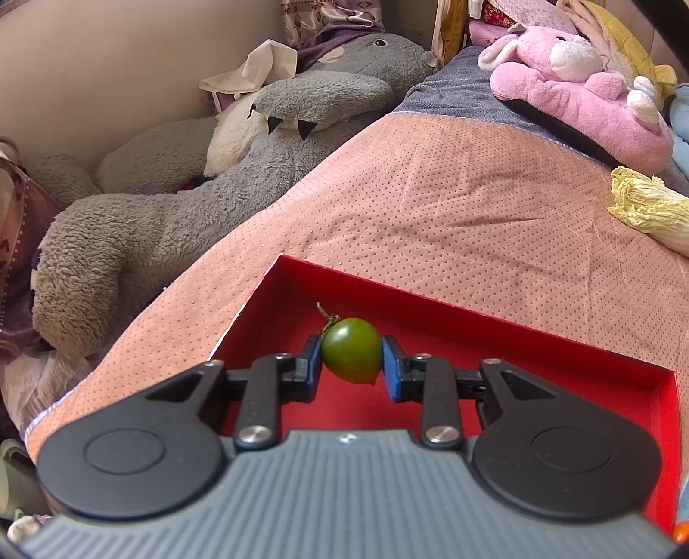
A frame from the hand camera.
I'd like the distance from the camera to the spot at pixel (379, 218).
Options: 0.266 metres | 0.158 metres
0.266 metres

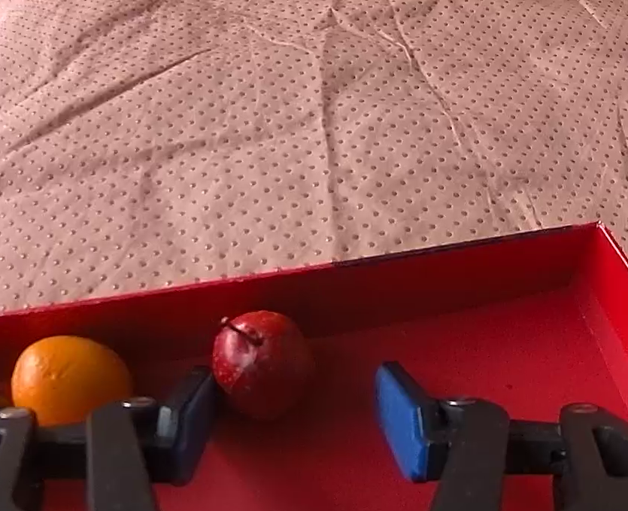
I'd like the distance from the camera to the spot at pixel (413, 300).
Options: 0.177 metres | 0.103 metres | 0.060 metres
0.177 metres

